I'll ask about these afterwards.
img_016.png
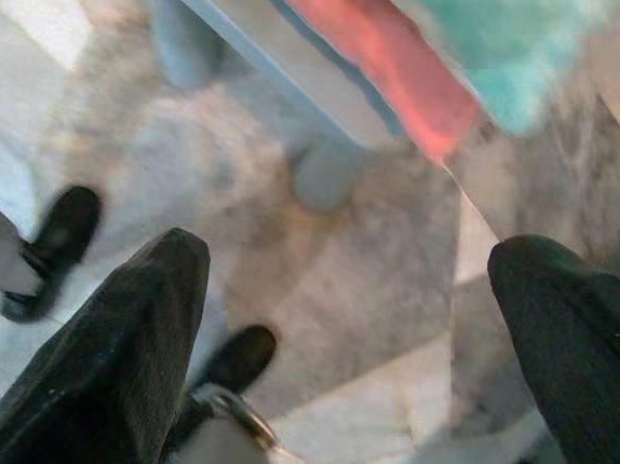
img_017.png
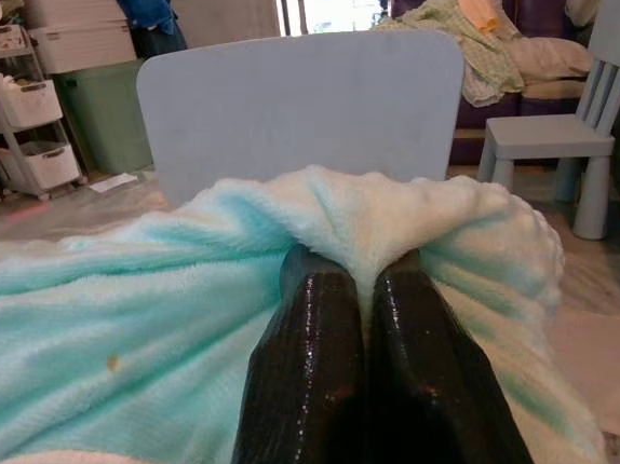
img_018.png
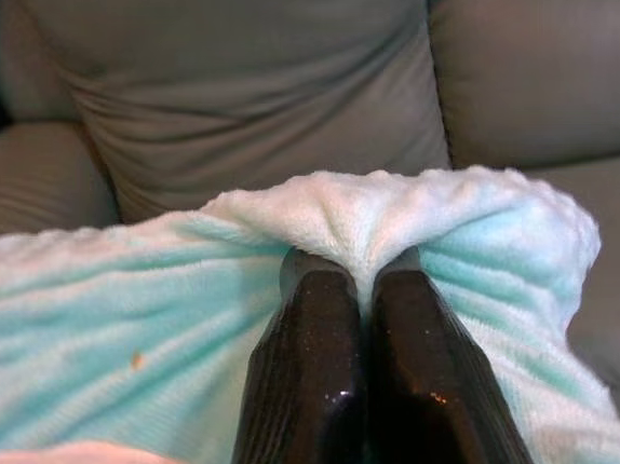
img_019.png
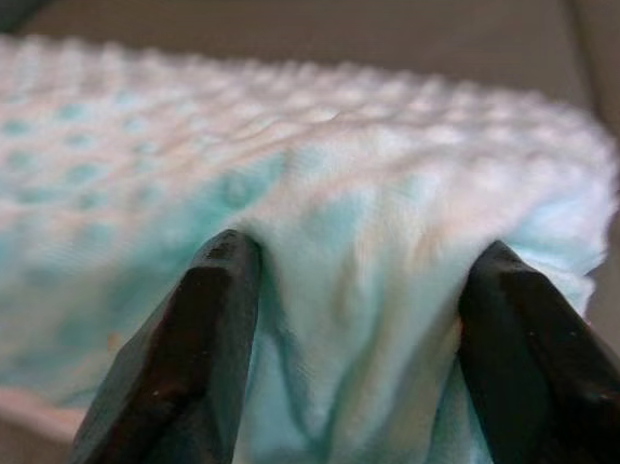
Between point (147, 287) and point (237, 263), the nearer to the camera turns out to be point (237, 263).
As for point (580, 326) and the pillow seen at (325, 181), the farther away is the pillow seen at (325, 181).
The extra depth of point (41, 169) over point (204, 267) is 5 cm.
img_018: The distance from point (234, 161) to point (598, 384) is 54 cm.
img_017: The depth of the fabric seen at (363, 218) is 9 cm.
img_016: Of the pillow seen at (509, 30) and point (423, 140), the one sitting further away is point (423, 140).
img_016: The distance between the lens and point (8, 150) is 60 cm.
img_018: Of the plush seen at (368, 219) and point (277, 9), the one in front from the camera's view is the plush seen at (368, 219).
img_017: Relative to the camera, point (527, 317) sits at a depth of 12 cm.
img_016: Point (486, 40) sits 23 cm from the camera.
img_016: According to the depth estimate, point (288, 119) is 66 cm from the camera.
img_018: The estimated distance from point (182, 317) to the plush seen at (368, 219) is 6 cm.
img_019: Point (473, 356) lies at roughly 8 cm from the camera.
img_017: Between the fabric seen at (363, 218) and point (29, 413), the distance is 8 cm.
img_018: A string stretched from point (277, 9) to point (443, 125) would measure 27 cm.
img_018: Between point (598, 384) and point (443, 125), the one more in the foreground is point (598, 384).
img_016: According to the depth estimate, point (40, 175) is 61 cm from the camera.
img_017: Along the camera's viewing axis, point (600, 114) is 117 cm out.
